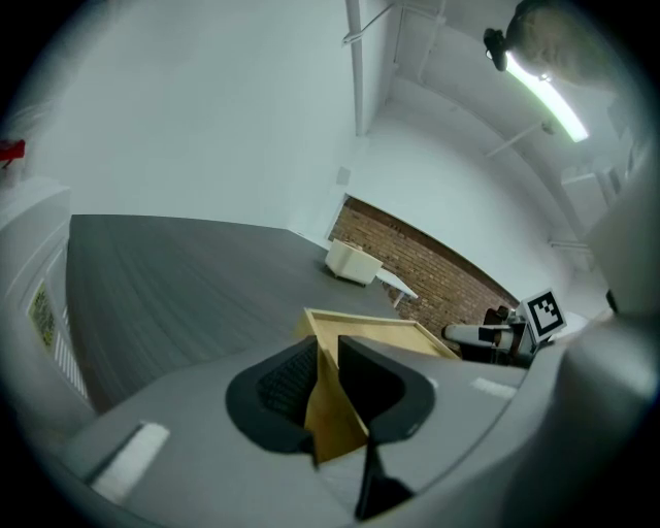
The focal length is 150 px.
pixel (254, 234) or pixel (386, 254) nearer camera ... Pixel (254, 234).
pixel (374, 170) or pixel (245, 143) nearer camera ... Pixel (245, 143).
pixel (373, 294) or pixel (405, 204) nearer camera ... Pixel (373, 294).
